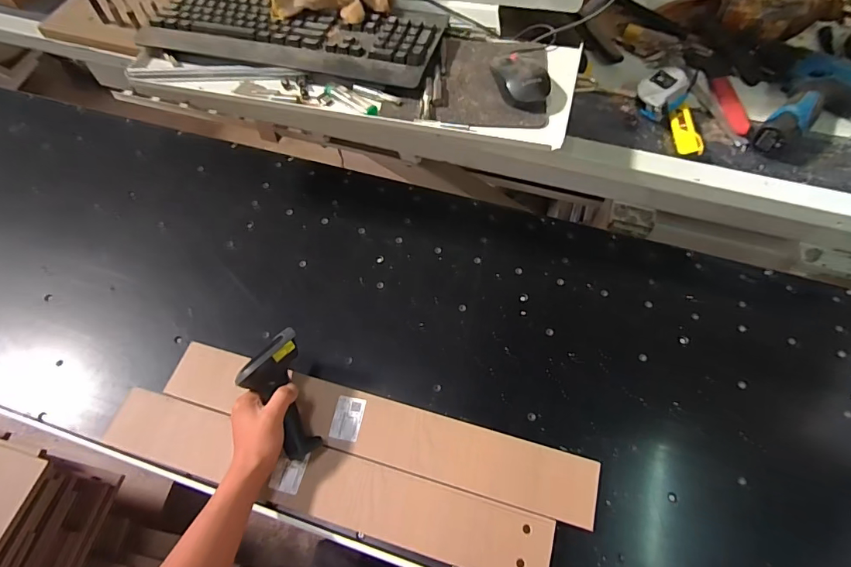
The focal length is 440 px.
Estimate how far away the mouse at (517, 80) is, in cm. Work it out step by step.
Opposite edges: (495, 82), (551, 82)
Actual size ≈ 7.5 cm
Size in the image = 551 - 495 = 56 px
Depth = focal length * actual size / size in the image = 440 * 7.5 / 56 = 58.9 cm
